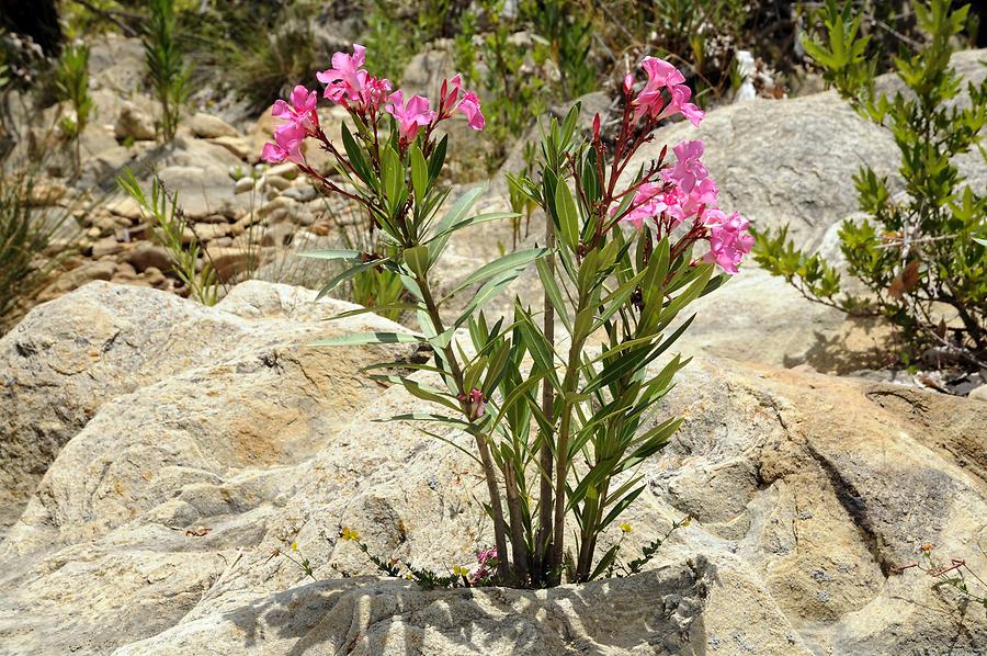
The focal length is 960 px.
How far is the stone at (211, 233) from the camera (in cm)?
657.8
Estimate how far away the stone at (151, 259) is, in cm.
640.6
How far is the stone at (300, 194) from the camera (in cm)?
736.7
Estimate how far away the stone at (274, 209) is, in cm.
674.2
